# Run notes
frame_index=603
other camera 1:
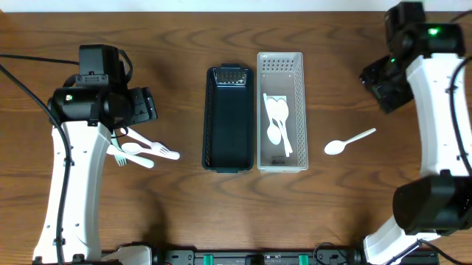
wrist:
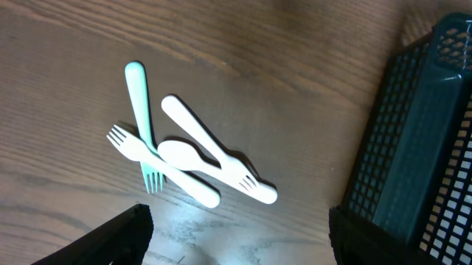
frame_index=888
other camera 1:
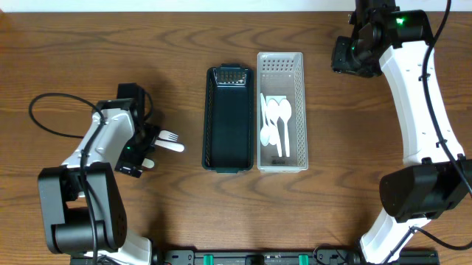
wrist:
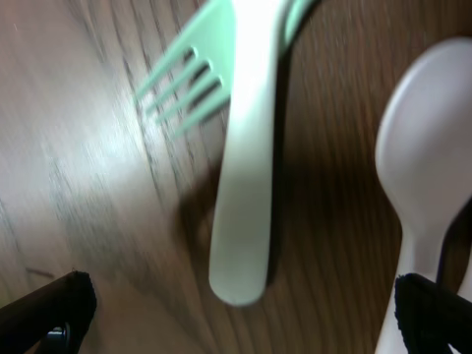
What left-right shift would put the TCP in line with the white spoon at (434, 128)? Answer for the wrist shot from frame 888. 0.060 m to the right.
